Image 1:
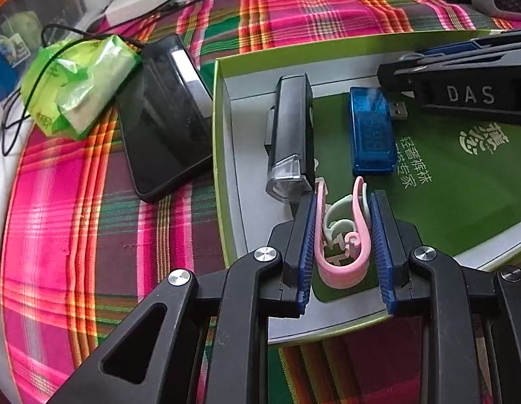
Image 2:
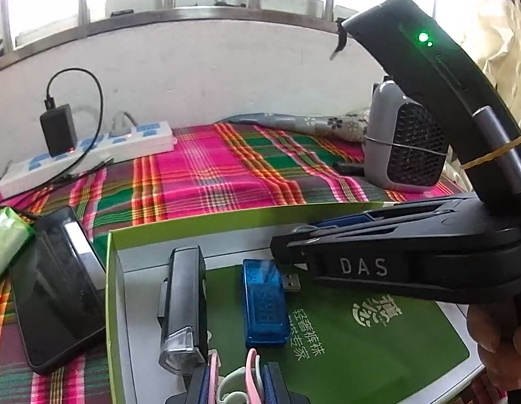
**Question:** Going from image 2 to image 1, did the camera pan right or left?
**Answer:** left

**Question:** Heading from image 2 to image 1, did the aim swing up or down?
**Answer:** down

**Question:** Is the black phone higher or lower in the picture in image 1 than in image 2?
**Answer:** higher

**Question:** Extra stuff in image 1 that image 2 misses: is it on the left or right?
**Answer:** left

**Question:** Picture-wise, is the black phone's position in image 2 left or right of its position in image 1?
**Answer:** left

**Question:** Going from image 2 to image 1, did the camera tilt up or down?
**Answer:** down

